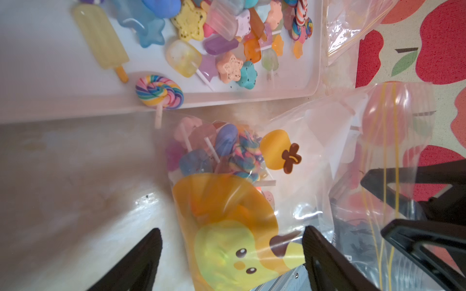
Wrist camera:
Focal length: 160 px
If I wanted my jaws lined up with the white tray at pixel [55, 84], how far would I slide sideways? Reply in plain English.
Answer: From here, 8.4 cm left.
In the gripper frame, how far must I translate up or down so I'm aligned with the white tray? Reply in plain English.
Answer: Nudge it 7.6 cm up.
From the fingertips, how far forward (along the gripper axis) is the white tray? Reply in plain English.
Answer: 1.9 cm in the pointing direction.
